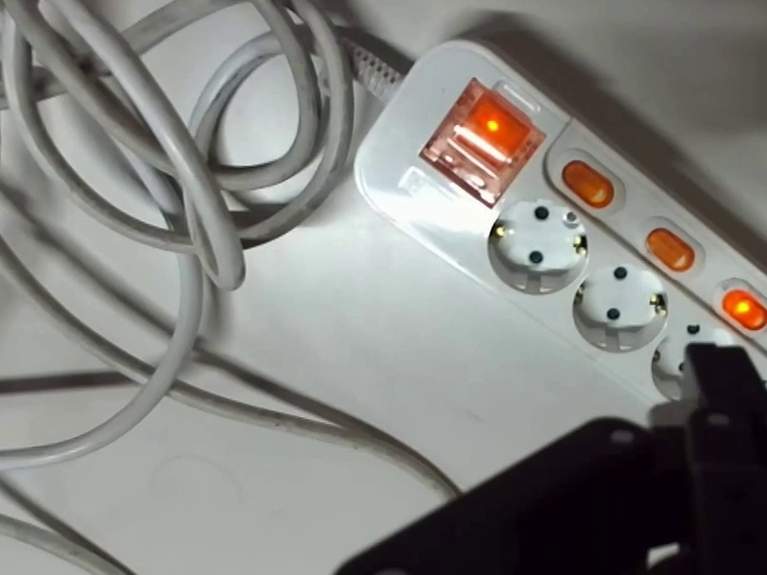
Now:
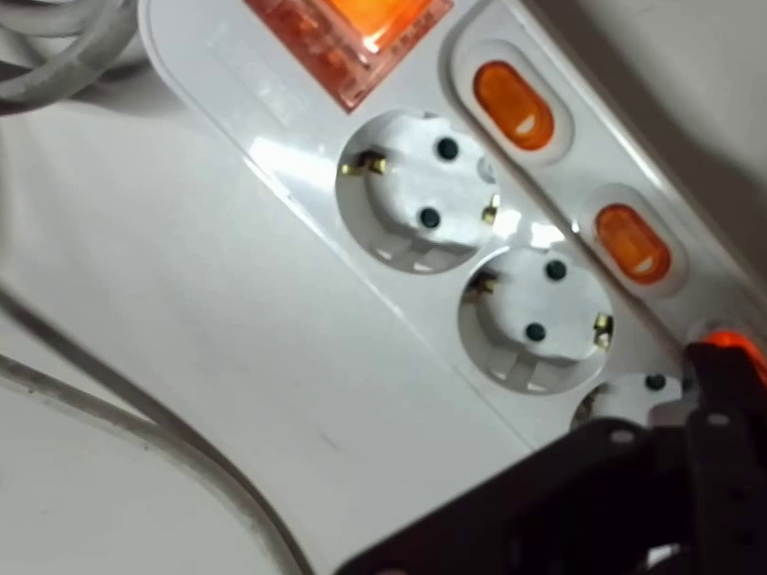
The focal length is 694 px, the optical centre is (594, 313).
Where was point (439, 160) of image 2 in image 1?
[537, 220]
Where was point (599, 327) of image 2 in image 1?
[653, 302]
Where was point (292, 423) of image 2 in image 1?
[448, 410]
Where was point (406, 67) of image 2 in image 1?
[523, 174]
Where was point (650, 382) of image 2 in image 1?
[690, 330]
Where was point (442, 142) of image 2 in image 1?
[537, 209]
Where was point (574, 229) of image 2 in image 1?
[634, 248]
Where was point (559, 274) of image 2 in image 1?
[622, 275]
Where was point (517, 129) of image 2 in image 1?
[593, 197]
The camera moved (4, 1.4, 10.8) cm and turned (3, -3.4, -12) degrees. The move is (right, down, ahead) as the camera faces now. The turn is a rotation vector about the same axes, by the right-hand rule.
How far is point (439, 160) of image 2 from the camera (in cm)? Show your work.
Match in image 1: (537, 220)
Lens distortion: small
Without the rotation = (537, 220) rotated by (-3, 3.4, 12) degrees = (595, 251)
Parallax in x = 595 - 439 = 156 px
Pixels from centre = 595 - 594 = 1 px
Depth = (focal length * move right - pixels from centre * move ahead) / parallax = (694 * 4 - 1 * 10.8) / 156 = (2776 - 10.8) / 156 = 2765.2 / 156 = 17.7 cm
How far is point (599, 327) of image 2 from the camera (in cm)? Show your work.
Match in image 1: (653, 302)
Lens distortion: small
Without the rotation = (653, 302) rotated by (-3, 3.4, 12) degrees = (692, 355)
Parallax in x = 692 - 599 = 93 px
Pixels from centre = 692 - 594 = 98 px
Depth = (focal length * move right - pixels from centre * move ahead) / parallax = (694 * 4 - 98 * 10.8) / 93 = (2776 - 1058.4) / 93 = 1717.6 / 93 = 18.5 cm
